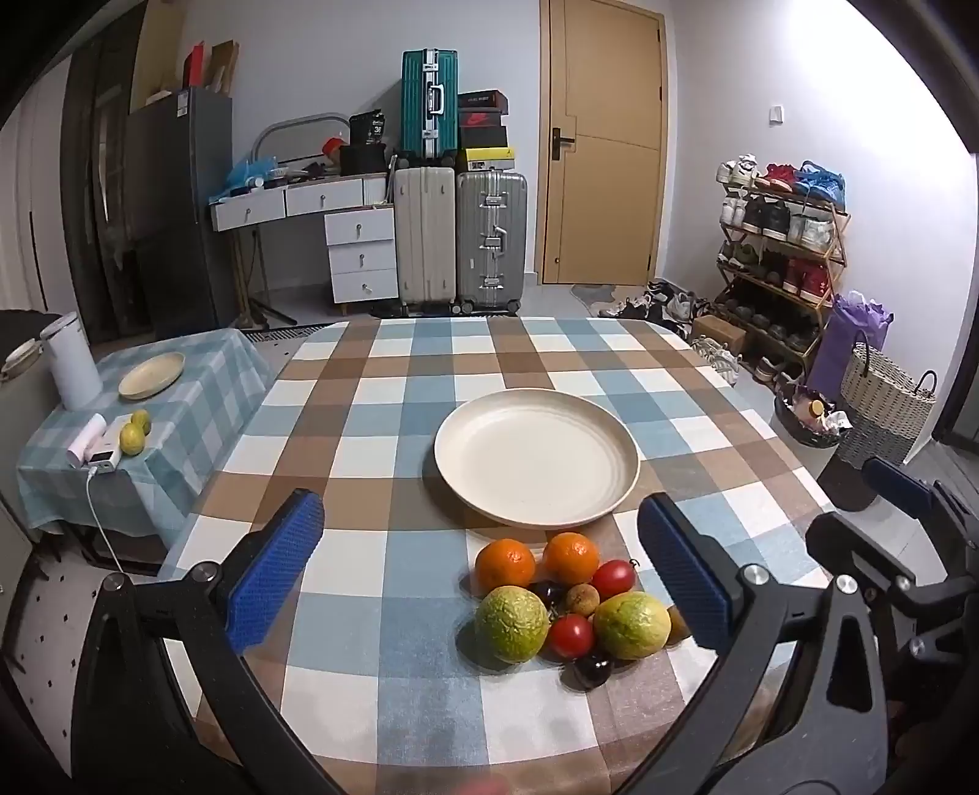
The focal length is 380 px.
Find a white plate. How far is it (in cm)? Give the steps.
Position in the image: (545, 459)
Edge pixels: (434, 452), (639, 465)
Size in pixels = √((639 - 434)² + (465 - 452)²) = 205 px
Real size ≈ 20.8 cm
Distance = focal length · real size / size in pixels = 380 · 20.8 / 205 = 38.6 cm
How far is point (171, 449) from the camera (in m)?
0.534
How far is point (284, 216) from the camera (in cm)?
169.3
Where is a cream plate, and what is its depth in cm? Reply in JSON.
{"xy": [161, 366], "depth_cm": 70.3}
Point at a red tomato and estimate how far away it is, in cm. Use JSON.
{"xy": [573, 636], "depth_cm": 20.2}
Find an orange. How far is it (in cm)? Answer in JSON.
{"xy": [569, 553], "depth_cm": 25.3}
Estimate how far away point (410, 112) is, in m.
1.604
